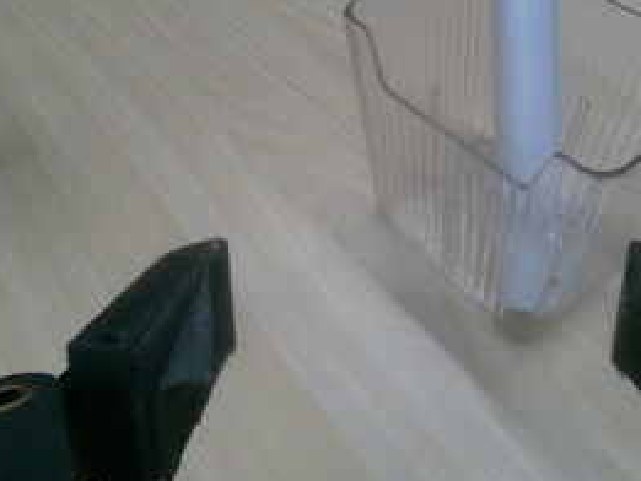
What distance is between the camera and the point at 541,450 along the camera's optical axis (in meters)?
0.19

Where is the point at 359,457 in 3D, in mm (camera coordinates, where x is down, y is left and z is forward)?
(80, -15, 196)

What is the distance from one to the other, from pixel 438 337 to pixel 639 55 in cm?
13.3

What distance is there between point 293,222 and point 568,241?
14.3 cm

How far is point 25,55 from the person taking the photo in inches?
14.93

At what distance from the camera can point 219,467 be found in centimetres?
20.1

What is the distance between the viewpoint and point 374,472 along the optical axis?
19.2 cm

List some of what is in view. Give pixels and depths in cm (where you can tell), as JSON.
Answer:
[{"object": "white toothbrush", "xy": [524, 62], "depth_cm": 18.4}, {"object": "clear ribbed cup", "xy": [580, 123]}]

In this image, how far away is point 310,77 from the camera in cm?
32.9

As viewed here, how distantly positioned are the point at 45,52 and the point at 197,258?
1.178ft

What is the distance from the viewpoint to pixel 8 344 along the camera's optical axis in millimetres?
245

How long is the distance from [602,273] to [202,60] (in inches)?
10.73

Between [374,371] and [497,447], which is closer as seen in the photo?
[497,447]

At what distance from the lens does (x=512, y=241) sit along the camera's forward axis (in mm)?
171

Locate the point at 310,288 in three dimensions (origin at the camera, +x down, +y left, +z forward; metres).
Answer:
(0.021, 0.004, 0.241)

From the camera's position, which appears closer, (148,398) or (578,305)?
(148,398)

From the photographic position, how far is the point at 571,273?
16.5 cm

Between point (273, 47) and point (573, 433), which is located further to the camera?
point (273, 47)
